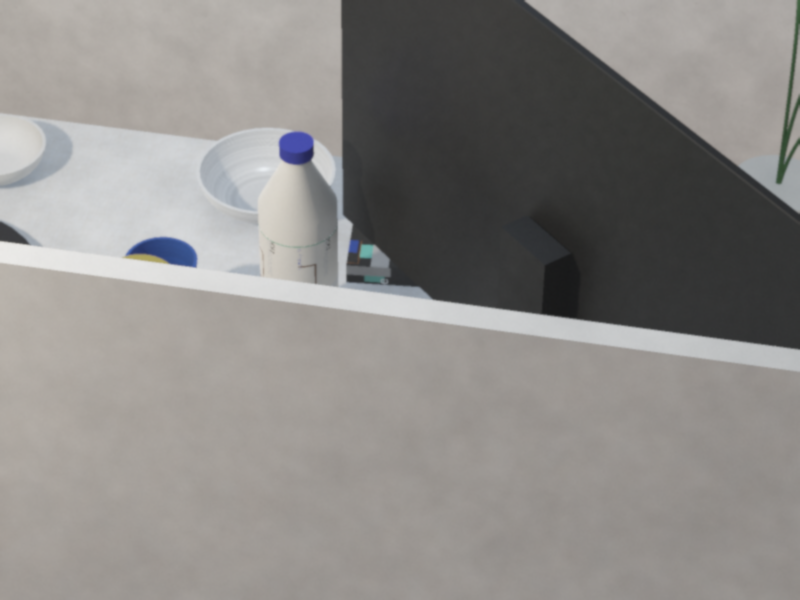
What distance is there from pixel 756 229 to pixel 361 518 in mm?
334

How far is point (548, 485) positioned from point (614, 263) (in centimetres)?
23.8

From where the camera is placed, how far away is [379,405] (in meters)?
1.553

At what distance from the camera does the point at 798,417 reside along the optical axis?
1.489 m

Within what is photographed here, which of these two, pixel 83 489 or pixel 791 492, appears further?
pixel 83 489

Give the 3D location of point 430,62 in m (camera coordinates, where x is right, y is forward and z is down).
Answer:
(0.024, 1.863, -0.187)

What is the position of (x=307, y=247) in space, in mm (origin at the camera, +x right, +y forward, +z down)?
(-80, 2030, -45)

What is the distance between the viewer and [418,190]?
1.961 m

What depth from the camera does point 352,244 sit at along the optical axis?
86.47 inches

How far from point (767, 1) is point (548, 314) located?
33.28 inches

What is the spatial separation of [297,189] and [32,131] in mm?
422

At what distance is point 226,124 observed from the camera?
2795mm

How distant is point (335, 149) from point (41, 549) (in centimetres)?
114.7

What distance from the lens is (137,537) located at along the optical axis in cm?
168.5

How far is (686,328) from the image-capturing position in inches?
66.81

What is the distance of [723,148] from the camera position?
2679mm

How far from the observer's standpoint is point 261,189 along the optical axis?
2.286 metres

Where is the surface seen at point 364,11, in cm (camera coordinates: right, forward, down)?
(-2.9, 192.2, -23.5)

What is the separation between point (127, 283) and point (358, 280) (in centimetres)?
67.5
